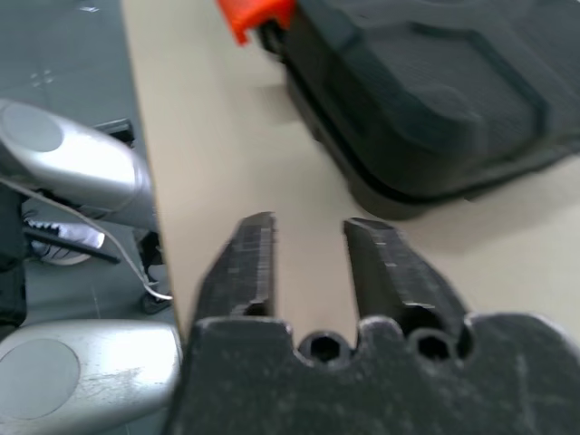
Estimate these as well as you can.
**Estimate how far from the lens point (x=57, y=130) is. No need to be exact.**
Roughly 38 cm.

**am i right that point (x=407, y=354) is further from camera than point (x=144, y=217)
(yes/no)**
No.

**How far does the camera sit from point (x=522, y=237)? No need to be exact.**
Roughly 18 cm.

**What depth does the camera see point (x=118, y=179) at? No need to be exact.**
Roughly 42 cm.

